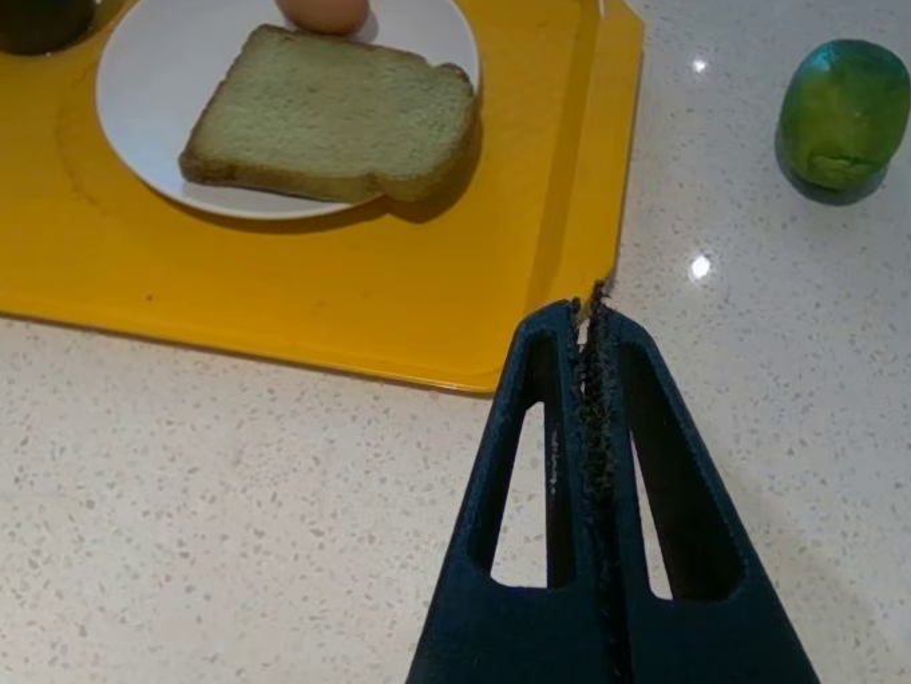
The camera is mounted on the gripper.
**Would you say the bread is wider than 9 centimetres?**
Yes

**Would you say the lime is wider than 3 centimetres?**
Yes

**From where this photo was taken, how far away is the lime? Give it in centimeters.**
Close to 41.5 centimetres.

